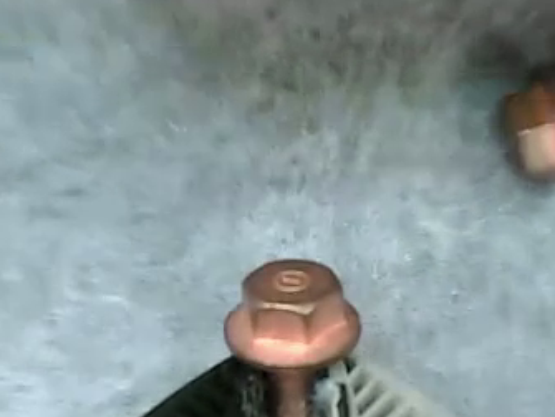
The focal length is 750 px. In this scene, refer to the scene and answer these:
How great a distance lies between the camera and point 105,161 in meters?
0.141

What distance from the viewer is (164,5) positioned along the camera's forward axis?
0.427 ft

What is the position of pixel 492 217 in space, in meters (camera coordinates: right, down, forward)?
(0.041, 0.002, 0.140)

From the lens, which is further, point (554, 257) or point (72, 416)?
point (72, 416)

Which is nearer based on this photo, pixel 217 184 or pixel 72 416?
pixel 217 184

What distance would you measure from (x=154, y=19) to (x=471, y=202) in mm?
65

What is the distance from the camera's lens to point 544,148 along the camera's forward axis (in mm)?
119

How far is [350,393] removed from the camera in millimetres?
114

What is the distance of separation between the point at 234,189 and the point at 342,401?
0.047 metres

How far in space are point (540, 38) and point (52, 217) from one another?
95 millimetres

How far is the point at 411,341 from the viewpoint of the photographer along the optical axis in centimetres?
15.1

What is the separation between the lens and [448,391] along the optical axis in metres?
0.154

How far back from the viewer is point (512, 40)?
0.128 metres

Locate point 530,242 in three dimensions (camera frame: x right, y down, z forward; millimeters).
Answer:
(49, 6, 141)

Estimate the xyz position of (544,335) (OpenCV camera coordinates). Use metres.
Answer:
(0.054, 0.026, 0.148)

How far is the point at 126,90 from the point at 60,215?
29mm

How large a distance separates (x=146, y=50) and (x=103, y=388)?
7.2 centimetres

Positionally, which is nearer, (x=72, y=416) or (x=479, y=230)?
(x=479, y=230)

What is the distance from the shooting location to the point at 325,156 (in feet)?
0.453

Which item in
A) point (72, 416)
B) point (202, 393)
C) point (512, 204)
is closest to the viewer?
point (202, 393)

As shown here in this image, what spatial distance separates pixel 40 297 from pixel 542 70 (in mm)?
105

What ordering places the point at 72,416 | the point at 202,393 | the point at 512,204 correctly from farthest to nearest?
the point at 72,416 → the point at 512,204 → the point at 202,393

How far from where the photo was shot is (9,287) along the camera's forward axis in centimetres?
15.3
